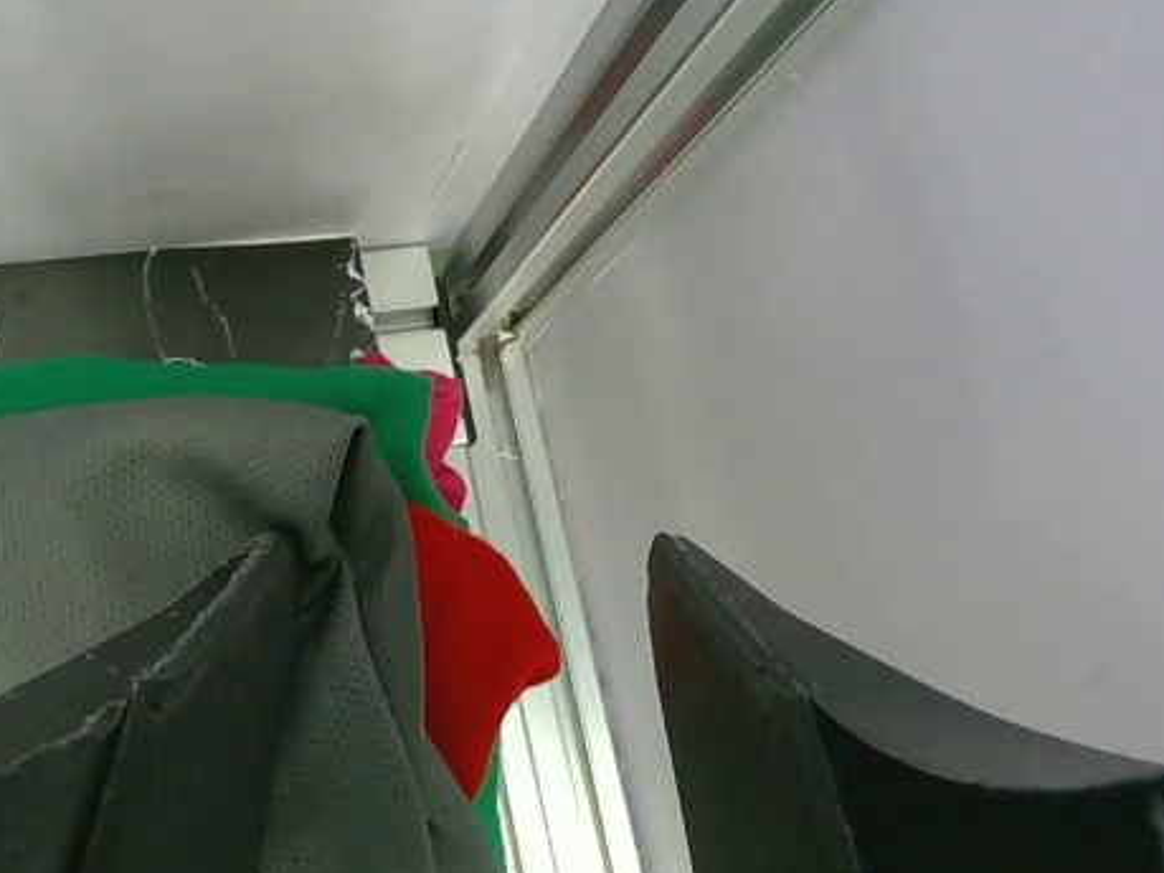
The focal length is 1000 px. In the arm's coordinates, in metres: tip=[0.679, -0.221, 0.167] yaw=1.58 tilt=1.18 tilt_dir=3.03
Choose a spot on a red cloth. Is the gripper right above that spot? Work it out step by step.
Red cloth: at (490, 648)
Spot straight below the gripper: (414, 592)
Offset right in the picture ~ 0.015 m
Offset up in the picture ~ -0.010 m
Picture right, in the arm's axes = (cos(yaw), sin(yaw)) = (cos(1.58), sin(1.58)) = (-0.009, 1.000)
Picture up, in the arm's axes = (-sin(yaw), cos(yaw)) = (-1.000, -0.009)
Move = offset right * picture right + offset up * picture up = 0.015 * (-0.009, 1.000) + (-0.010) * (-1.000, -0.009) = (0.010, 0.015) m
Goal = tip + move = (0.679, -0.221) + (0.010, 0.015) = (0.689, -0.206) m
Distance to move = sqrt(0.010**2 + 0.015**2) = 0.018 m
Lined up (within 0.02 m)? 0.018 < 0.02, so yes
